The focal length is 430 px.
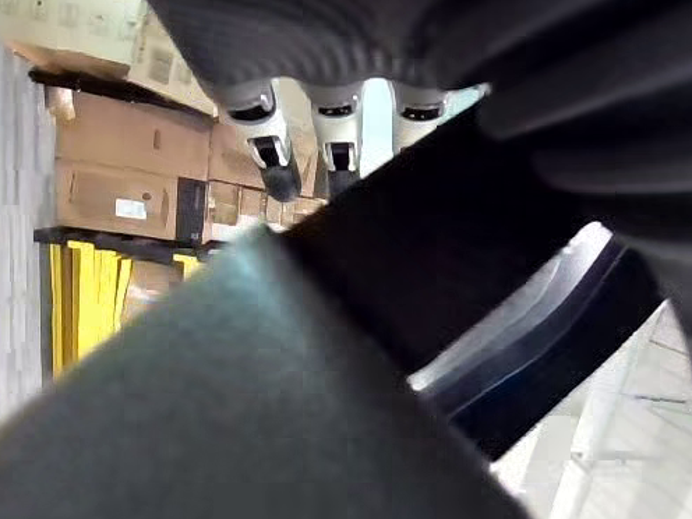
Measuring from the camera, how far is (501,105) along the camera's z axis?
67mm

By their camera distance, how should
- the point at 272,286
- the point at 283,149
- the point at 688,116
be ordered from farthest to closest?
the point at 283,149, the point at 272,286, the point at 688,116

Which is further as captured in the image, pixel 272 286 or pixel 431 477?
pixel 272 286

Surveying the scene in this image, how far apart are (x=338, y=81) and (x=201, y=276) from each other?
48 mm

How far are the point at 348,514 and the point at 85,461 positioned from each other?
0.122 feet

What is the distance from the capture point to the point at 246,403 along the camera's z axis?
68mm

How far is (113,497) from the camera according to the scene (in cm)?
5.9

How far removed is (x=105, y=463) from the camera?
0.200 feet

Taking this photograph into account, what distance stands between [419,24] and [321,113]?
0.250 ft

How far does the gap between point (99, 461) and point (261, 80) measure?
86 mm

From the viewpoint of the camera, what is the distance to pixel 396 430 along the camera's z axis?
6.7cm

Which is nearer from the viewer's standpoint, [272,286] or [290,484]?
[290,484]

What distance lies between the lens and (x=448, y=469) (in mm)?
62

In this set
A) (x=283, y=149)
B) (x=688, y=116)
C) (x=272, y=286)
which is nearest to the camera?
(x=688, y=116)

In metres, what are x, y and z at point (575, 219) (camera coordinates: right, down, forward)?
(0.044, -0.007, 0.084)

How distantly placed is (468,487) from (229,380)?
41mm

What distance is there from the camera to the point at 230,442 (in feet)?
0.21

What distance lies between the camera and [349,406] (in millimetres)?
94

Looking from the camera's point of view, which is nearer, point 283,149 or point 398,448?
point 398,448

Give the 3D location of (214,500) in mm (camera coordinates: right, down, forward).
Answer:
(-19, 34, 60)

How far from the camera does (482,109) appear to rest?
72mm

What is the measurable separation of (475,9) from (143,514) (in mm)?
83

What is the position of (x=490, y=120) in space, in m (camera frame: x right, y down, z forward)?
(0.023, -0.021, 0.070)
